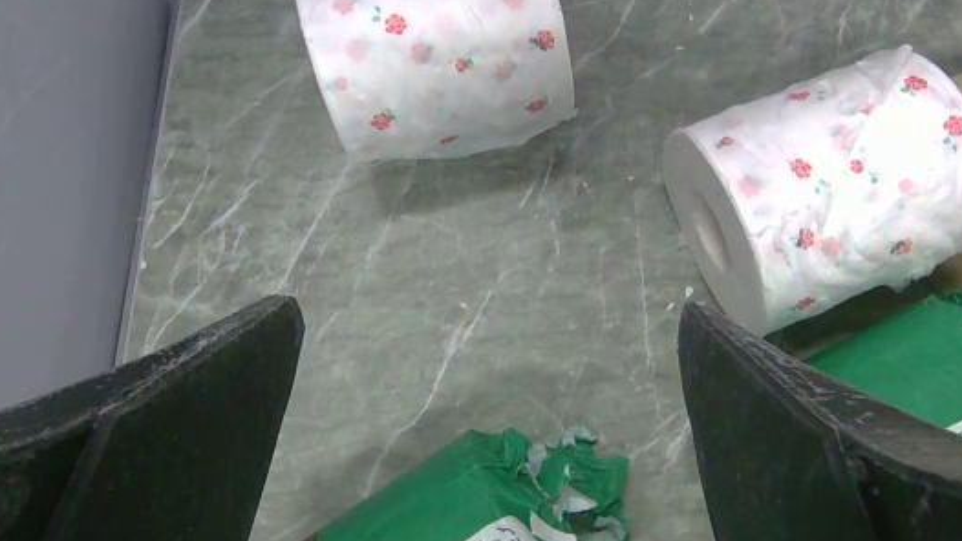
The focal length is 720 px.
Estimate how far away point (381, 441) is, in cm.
39.0
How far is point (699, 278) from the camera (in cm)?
40.3
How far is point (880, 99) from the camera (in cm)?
31.1
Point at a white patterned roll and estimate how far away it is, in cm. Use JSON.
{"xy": [434, 31], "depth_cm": 31.7}
